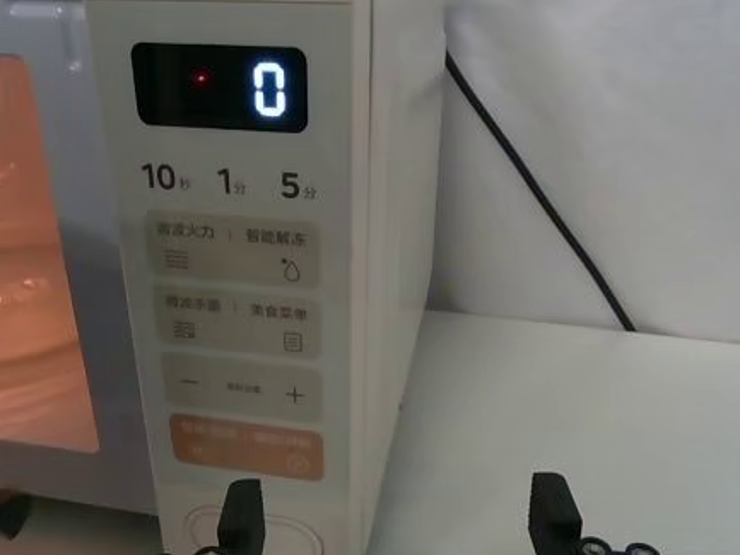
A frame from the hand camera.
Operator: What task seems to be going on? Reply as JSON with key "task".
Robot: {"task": "operating a microwave"}
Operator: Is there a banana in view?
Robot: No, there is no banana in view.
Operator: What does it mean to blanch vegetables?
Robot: Boil briefly, then cool in ice water
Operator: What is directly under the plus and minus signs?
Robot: An orange button panel
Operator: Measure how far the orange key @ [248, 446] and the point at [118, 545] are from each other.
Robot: 12.3 centimeters
